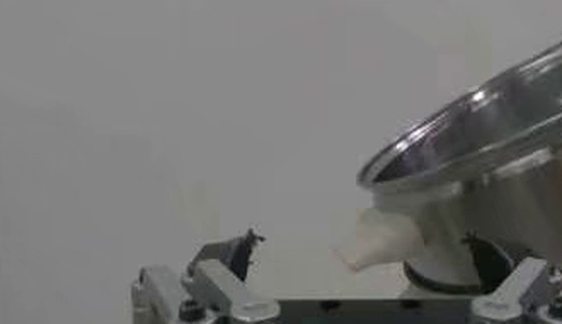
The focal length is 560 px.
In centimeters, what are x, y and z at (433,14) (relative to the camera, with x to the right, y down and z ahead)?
(20.0, -19.3, 71.2)

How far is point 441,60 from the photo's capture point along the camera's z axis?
71.3cm

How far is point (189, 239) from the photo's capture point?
68.4 cm

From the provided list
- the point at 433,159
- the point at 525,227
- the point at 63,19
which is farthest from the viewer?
the point at 63,19

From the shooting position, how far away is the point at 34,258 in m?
0.670

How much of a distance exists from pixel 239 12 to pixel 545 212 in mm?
498

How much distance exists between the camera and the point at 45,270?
67.1 centimetres

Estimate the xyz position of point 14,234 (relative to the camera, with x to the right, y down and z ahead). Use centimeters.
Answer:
(-29.8, 8.0, 66.6)

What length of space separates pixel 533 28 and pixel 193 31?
452 millimetres

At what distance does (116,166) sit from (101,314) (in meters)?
0.171

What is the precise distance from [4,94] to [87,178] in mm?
129

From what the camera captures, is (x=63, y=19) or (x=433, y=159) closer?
(x=433, y=159)

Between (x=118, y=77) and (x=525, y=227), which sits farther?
(x=118, y=77)

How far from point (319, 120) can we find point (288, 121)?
39 millimetres

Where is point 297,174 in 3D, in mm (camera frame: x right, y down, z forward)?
(21, 15, 691)

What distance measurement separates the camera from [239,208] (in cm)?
68.6

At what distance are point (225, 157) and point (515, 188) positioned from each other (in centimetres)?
46.0

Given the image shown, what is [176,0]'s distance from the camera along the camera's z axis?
66.1 cm

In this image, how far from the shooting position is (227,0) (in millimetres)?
669

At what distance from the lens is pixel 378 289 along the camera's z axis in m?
0.703

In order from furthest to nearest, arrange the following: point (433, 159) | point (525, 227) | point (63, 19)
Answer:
point (63, 19)
point (433, 159)
point (525, 227)

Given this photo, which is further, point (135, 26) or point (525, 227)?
point (135, 26)

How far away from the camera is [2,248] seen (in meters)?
0.666
